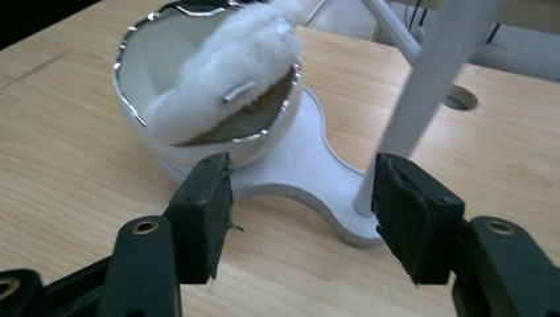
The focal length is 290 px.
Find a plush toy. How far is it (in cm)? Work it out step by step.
Location: (246, 56)
Edges: (201, 45), (255, 100)
Size in pixels = √((255 - 201)² + (100 - 45)²) = 77 px
Physical size ≈ 4.1 cm
Distance from the camera = focal length × physical size / size in pixels = 290 × 4.1 / 77 = 15.4 cm
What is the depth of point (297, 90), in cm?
20.5
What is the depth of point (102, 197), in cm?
23.5
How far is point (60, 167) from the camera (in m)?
0.252
